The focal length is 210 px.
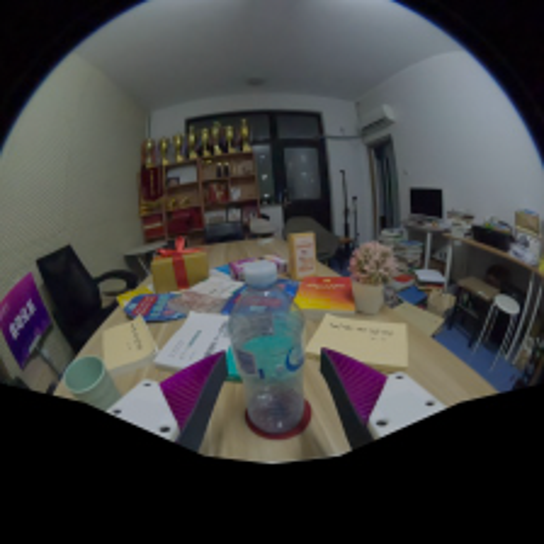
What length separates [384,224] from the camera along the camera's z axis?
3519 millimetres

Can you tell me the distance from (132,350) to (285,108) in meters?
3.913

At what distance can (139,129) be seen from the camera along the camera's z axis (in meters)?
2.229

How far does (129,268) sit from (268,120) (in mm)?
3151

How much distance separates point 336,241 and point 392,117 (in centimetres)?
214.7

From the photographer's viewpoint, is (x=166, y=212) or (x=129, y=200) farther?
(x=166, y=212)

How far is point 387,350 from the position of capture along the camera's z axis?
1.035ft

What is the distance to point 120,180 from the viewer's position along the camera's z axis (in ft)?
6.603

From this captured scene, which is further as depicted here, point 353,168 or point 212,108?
point 353,168

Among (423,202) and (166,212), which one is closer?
(423,202)

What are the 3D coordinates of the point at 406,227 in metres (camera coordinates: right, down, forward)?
(1.644, -0.539, 2.199)

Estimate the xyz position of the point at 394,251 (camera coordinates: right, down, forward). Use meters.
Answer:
(1.310, -0.210, 2.021)

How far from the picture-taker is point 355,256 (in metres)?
0.466

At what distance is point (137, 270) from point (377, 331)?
311.3cm

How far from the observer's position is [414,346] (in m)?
0.329

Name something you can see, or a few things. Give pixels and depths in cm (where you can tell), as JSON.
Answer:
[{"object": "tabletop", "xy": [433, 367], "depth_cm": 25.7}, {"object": "clear plastic water bottle", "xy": [265, 353]}, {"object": "pale green cup", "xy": [91, 377]}, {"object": "orange box", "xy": [178, 265], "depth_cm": 67.8}, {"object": "yellow sheet", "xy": [360, 338], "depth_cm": 36.2}, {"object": "black office chair", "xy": [74, 287]}]

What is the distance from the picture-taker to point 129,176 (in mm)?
2266

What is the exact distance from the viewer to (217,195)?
2.850 m
